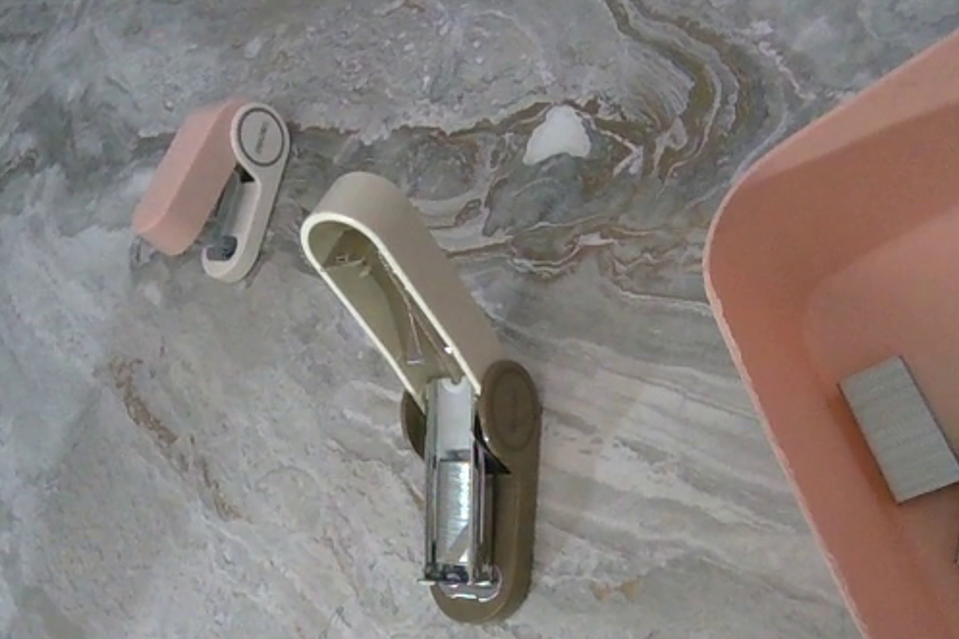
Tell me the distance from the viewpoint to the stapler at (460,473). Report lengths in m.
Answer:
0.189 m.
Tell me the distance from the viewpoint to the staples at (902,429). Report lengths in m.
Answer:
0.142 m.
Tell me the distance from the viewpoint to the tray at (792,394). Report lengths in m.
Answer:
0.137 m.
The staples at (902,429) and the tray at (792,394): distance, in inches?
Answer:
1.0 in.
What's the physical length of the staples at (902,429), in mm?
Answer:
26 mm.
